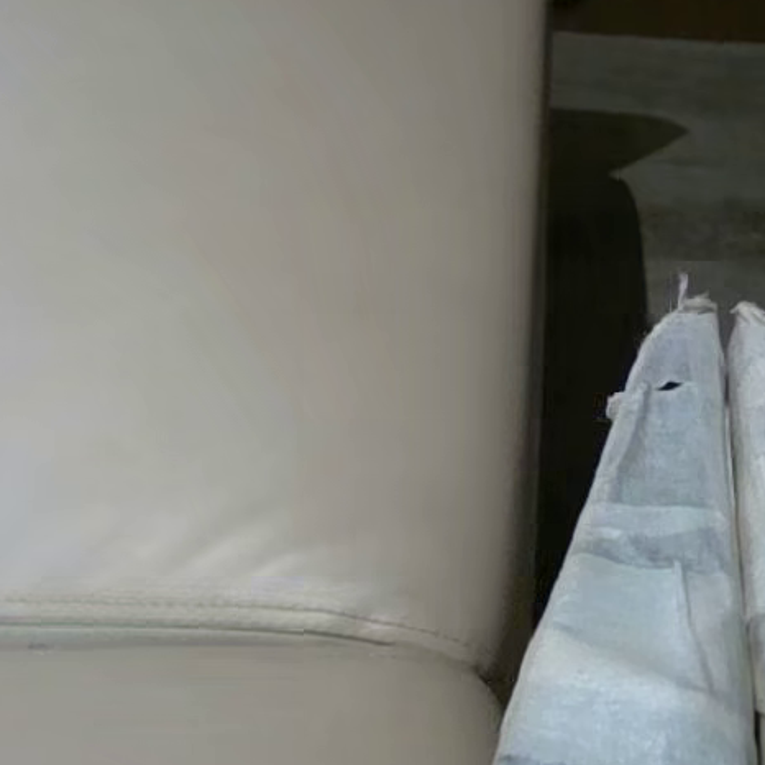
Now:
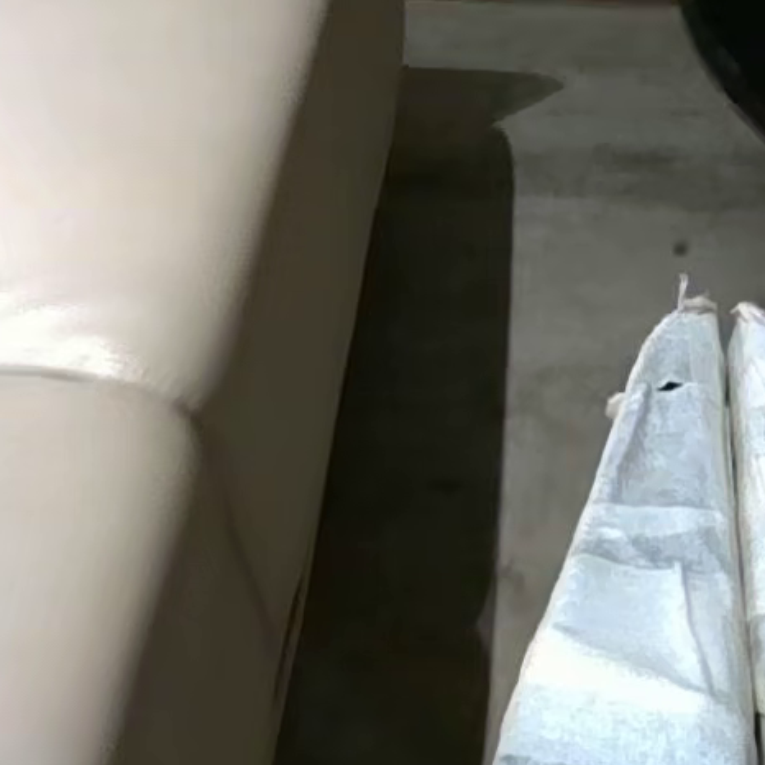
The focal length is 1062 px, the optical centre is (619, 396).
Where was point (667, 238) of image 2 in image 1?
out of view
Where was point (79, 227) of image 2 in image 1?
[326, 423]
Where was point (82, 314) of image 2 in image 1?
[351, 551]
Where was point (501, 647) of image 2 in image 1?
out of view
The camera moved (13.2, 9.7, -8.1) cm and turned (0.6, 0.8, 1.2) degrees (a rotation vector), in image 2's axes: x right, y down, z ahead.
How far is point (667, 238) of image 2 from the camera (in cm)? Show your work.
In image 1: out of view, so can't triangulate
Estimated depth ≈ 121.2 cm
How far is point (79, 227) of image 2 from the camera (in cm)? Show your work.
In image 1: (326, 423)
Lens distortion: small
With the camera's turn undone = (326, 423) rotated by (-0.6, -0.8, -1.2) degrees = (311, 441)
Parallax in x = 311 - 79 = 232 px
Pixels from centre = 311 - 619 = -308 px
Depth = (focal length · move right - pixels from centre · move ahead) / parallax = (1062 · 13.2 - (-308) · (-8.1)) / 232 = (14018.4 - 2494.8) / 232 = 11523.6 / 232 = 49.7 cm
